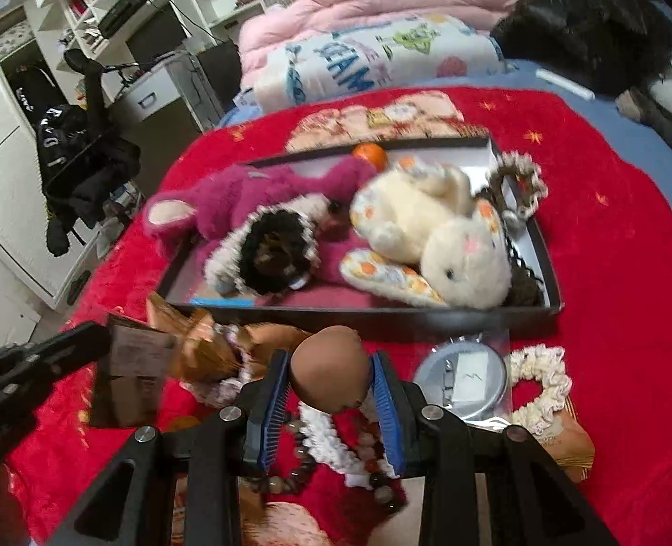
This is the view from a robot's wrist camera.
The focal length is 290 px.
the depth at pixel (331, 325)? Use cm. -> 18.2 cm
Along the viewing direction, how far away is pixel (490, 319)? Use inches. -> 5.8 in
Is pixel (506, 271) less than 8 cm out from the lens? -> No
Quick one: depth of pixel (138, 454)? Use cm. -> 5.3 cm
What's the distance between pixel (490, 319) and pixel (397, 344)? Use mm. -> 64 mm
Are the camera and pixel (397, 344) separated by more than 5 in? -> Yes
